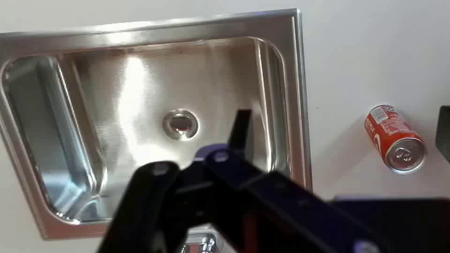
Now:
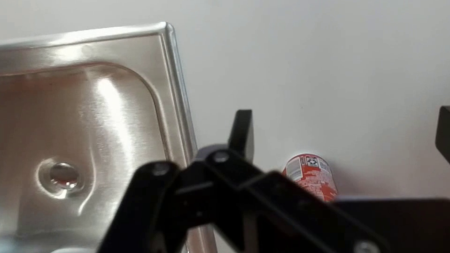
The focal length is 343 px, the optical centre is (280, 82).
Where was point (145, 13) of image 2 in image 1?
[283, 2]
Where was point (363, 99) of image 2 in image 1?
[429, 70]
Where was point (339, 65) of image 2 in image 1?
[415, 44]
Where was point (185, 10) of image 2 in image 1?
[311, 0]
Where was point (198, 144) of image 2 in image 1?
[307, 98]
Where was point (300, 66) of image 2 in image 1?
[387, 44]
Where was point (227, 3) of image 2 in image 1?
out of view
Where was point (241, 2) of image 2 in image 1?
out of view
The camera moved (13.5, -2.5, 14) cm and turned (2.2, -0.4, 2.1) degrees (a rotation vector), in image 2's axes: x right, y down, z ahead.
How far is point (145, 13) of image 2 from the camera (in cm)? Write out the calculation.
Match in image 1: (283, 2)
Lens distortion: small
Corrected for the turn = (283, 2) rotated by (-2.2, 0.4, -2.1) degrees = (283, 16)
Disparity in x = 283 - 145 = 138 px
Pixels from centre = 283 - 280 = 3 px
Depth = (focal length * move right - pixels from centre * move ahead) / disparity = (343 * 13.5 - 3 * 14) / 138 = (4630.5 - 42) / 138 = 4588.5 / 138 = 33.2 cm
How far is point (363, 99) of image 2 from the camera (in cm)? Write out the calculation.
Match in image 1: (429, 70)
Lens distortion: small
Corrected for the turn = (429, 70) rotated by (-2.2, 0.4, -2.1) degrees = (431, 78)
Disparity in x = 431 - 363 = 68 px
Pixels from centre = 431 - 280 = 151 px
Depth = (focal length * move right - pixels from centre * move ahead) / disparity = (343 * 13.5 - 151 * 14) / 68 = (4630.5 - 2114) / 68 = 2516.5 / 68 = 37.0 cm
